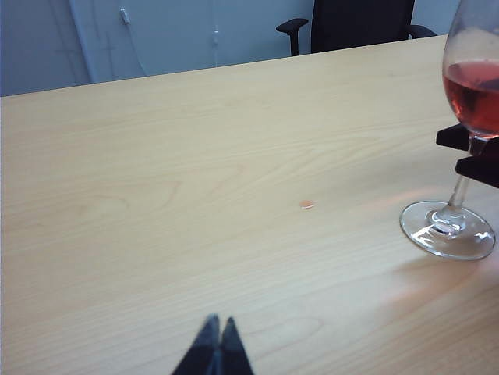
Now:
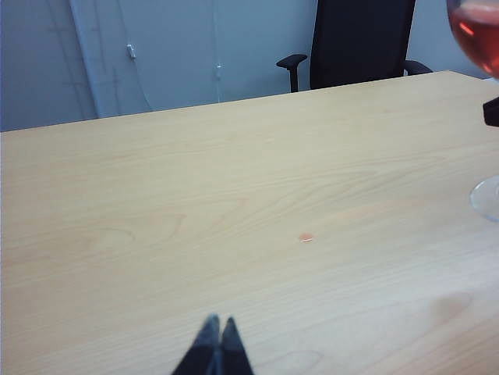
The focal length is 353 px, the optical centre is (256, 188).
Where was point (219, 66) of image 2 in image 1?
[216, 31]
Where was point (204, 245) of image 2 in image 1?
[201, 213]
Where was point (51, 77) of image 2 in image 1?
[43, 43]
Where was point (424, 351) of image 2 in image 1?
[427, 317]
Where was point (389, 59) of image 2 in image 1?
[394, 23]
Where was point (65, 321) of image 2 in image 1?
[59, 289]
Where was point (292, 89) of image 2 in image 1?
[293, 53]
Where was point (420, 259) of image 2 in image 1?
[424, 226]
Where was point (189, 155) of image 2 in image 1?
[185, 121]
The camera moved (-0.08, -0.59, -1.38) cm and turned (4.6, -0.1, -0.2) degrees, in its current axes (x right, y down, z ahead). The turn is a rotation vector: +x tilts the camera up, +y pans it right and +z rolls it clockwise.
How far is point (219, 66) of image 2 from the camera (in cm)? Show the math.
In image 1: (216, 31)
Lens distortion: small
With the camera's turn undone = (216, 31) rotated by (-4.6, 0.1, 0.2) degrees = (218, 64)
Disparity in y = 64 - 66 = -2 px, too small to triangulate
Depth by eye ≈ 194.7 cm
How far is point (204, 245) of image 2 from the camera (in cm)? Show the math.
In image 1: (201, 213)
Lens distortion: small
With the camera's turn undone = (201, 213) rotated by (-4.6, 0.1, 0.2) degrees = (201, 242)
Disparity in x = 201 - 204 = -3 px, too small to triangulate
Depth by eye ≈ 35.1 cm
